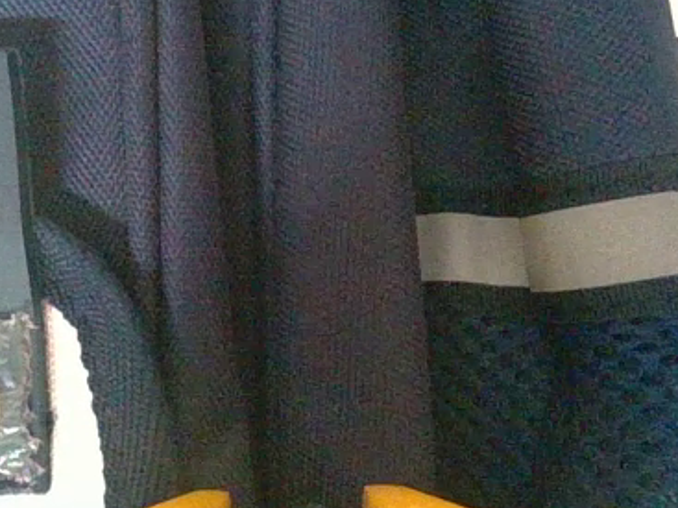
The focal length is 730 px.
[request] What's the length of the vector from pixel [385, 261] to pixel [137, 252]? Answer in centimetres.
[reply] about 3.3 centimetres
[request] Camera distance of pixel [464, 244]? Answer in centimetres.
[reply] about 11.2 centimetres
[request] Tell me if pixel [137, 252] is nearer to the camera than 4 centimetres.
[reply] no
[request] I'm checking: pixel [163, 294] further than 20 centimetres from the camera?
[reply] no
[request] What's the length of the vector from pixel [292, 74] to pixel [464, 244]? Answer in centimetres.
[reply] about 3.7 centimetres
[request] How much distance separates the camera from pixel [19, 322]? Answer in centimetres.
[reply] about 8.8 centimetres
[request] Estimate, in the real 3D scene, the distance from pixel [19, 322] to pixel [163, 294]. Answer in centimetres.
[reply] about 1.8 centimetres
